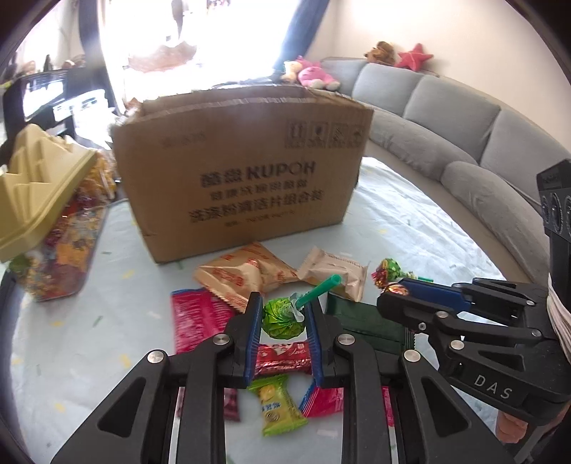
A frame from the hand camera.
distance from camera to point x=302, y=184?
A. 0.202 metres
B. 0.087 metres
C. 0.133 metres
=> A.
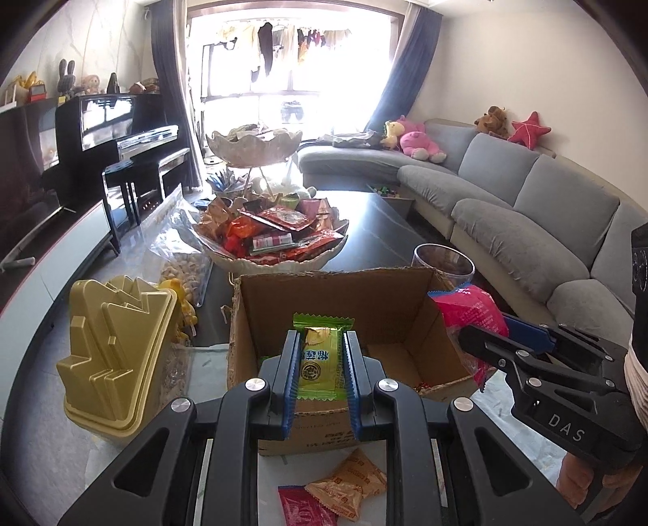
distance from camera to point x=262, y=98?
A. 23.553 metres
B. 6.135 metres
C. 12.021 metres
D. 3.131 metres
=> D.
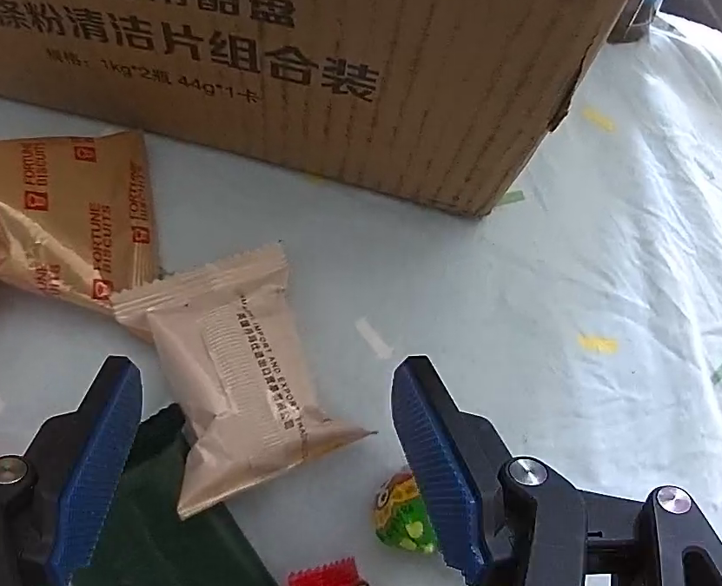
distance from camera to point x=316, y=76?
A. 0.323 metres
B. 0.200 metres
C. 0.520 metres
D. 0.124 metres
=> D.
